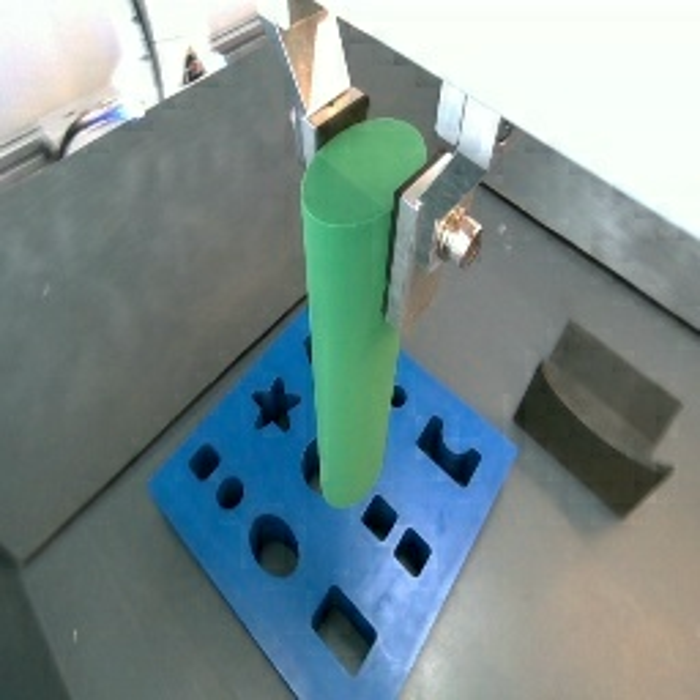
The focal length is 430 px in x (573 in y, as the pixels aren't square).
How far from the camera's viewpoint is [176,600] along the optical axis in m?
0.37

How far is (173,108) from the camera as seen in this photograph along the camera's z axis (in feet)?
1.38

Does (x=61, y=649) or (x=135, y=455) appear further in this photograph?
(x=135, y=455)

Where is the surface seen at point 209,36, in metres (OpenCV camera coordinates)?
(-0.248, -0.443, 0.793)

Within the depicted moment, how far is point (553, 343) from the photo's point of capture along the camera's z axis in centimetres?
49.7

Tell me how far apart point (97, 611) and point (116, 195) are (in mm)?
277

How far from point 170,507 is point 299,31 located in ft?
1.03

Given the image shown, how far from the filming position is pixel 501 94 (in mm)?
75

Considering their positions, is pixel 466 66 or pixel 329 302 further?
pixel 329 302

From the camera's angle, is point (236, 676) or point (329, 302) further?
point (236, 676)

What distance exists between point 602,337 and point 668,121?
0.51 metres

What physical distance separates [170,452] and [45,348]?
13.1 centimetres

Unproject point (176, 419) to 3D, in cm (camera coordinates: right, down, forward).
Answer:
(-17.3, 5.2, 44.7)

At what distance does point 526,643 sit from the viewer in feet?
1.15

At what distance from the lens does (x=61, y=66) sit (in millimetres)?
655

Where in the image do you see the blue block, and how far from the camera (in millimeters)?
[252, 523], 347 millimeters

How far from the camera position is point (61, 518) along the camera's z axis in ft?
1.28

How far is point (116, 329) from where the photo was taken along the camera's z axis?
0.41 m
